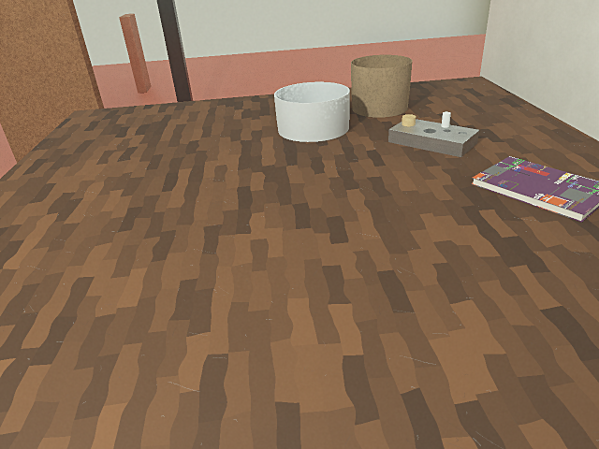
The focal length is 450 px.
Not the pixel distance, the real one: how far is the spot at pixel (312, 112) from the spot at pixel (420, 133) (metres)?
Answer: 0.219
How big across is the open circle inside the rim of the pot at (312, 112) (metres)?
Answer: 0.156
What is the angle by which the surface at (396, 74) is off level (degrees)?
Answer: 89
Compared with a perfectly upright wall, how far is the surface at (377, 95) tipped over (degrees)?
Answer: 2
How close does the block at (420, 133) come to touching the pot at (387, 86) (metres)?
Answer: 0.094
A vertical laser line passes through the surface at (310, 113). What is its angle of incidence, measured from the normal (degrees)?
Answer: 90
